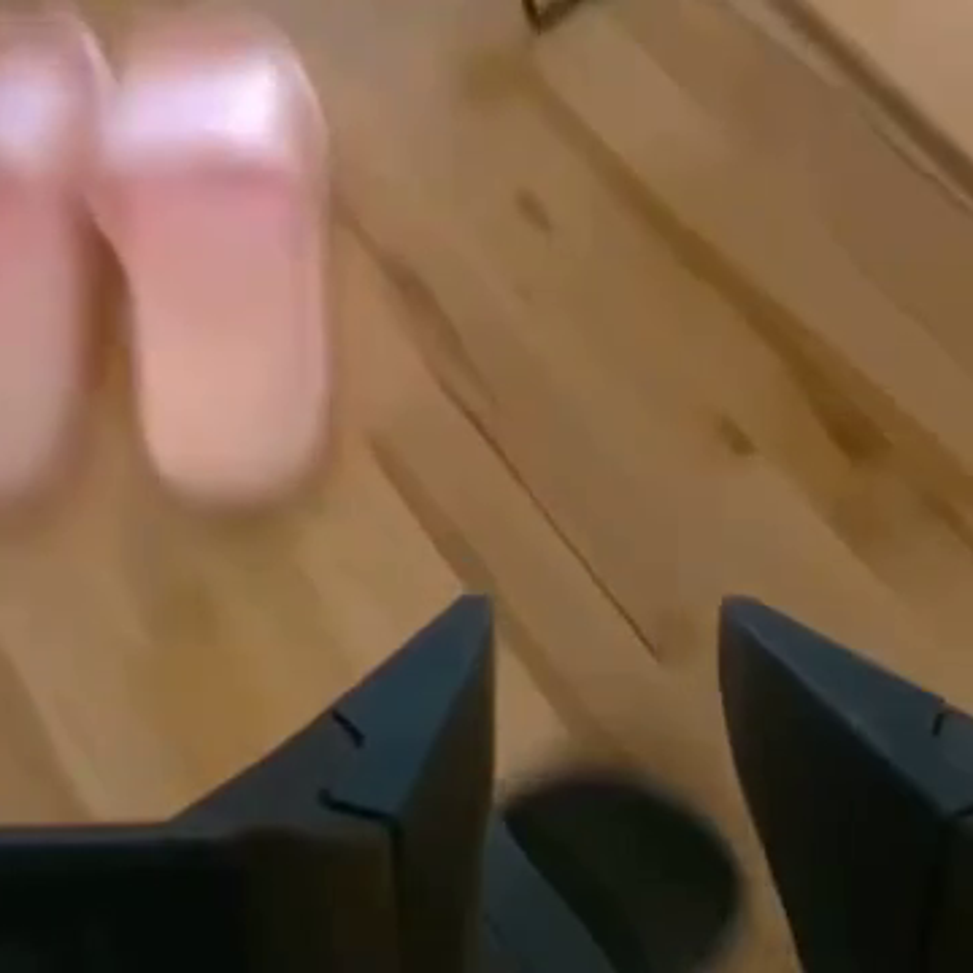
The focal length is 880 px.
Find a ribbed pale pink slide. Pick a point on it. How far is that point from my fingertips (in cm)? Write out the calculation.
Where the fingertips would meet: at (629, 637), depth: about 10.9 cm
Ribbed pale pink slide: at (209, 190), depth: about 39.4 cm
Forward = object depth - fingertip depth = 39.4 - 10.9 = 28.5 cm
Right of the fingertips: about -16.1 cm
Down from the fingertips: about -15.2 cm
Straight-line distance = sqrt(forward^2 + right^2 + down^2) = sqrt(28.5^2 + (-16.1)^2 + (-15.2)^2) = 36.1 cm
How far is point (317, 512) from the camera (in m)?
0.381
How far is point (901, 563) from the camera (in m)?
0.348
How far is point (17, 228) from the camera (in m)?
0.403
